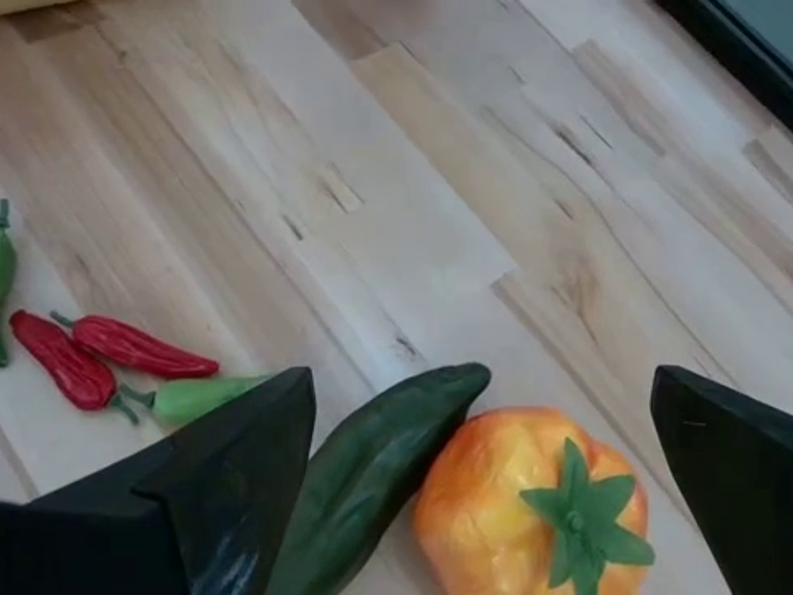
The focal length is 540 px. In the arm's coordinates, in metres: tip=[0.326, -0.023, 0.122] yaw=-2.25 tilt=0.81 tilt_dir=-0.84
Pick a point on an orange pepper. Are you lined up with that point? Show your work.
Orange pepper: at (484, 536)
Where the gripper would land if it went straight down: (419, 464)
Error right in the picture: about 0.017 m
Error up in the picture: about -0.025 m
Picture right, in the arm's axes = (cos(yaw), sin(yaw)) = (cos(-2.25), sin(-2.25)) = (-0.628, -0.778)
Picture up, in the arm's axes = (-sin(yaw), cos(yaw)) = (0.778, -0.628)
Move = error right * picture right + error up * picture up = 0.017 * (-0.628, -0.778) + (-0.025) * (0.778, -0.628) = (-0.030, 0.002) m
New position = tip + move = (0.326, -0.023) + (-0.030, 0.002) = (0.296, -0.021) m
Distance to move = sqrt((-0.030)^2 + 0.002^2) = 0.030 m
Lined up (within 0.02 m)? 0.030 >= 0.02, so no
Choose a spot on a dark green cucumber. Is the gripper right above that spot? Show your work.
Dark green cucumber: at (370, 463)
Where the gripper would land if it went straight down: (419, 464)
Error right in the picture: about -0.019 m
Error up in the picture: about 0.000 m
Picture right, in the arm's axes = (cos(yaw), sin(yaw)) = (cos(-2.25), sin(-2.25)) = (-0.628, -0.778)
Picture up, in the arm's axes = (-sin(yaw), cos(yaw)) = (0.778, -0.628)
Move = error right * picture right + error up * picture up = -0.019 * (-0.628, -0.778) + 0.000 * (0.778, -0.628) = (0.012, 0.015) m
New position = tip + move = (0.326, -0.023) + (0.012, 0.015) = (0.338, -0.008) m
Distance to move = sqrt(0.012^2 + 0.015^2) = 0.019 m
Lined up (within 0.02 m)? 0.019 < 0.02, so yes
